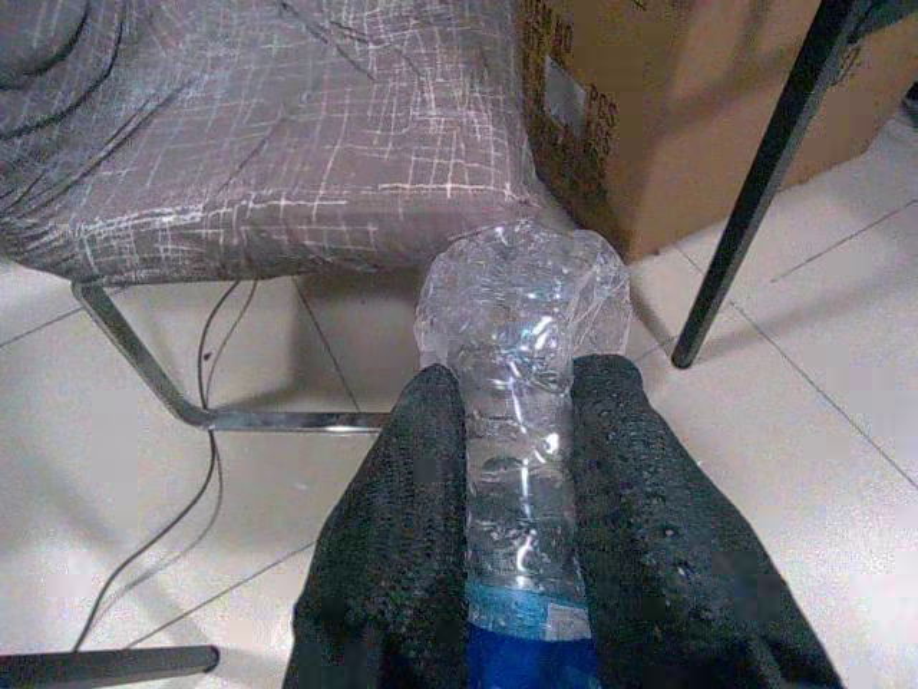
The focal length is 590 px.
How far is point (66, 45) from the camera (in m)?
0.490
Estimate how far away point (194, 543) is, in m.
0.725
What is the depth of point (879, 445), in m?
0.724
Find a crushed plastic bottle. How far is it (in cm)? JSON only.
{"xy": [524, 297], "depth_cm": 10.6}
